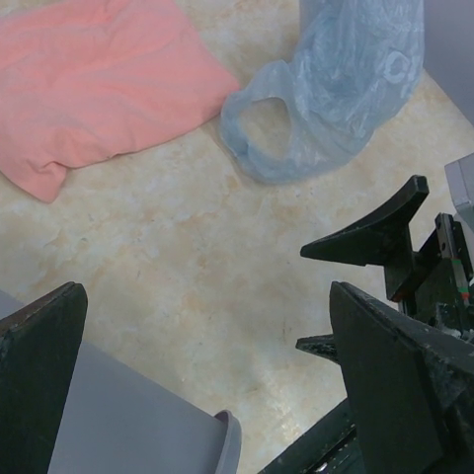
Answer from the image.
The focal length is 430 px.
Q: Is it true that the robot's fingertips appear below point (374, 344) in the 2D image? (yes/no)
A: no
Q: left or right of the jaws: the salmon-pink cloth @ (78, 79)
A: left
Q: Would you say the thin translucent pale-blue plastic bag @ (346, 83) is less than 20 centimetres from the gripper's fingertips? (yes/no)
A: no
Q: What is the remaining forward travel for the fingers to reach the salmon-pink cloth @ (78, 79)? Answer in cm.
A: ~39.5 centimetres
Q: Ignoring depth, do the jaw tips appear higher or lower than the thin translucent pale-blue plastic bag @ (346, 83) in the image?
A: lower
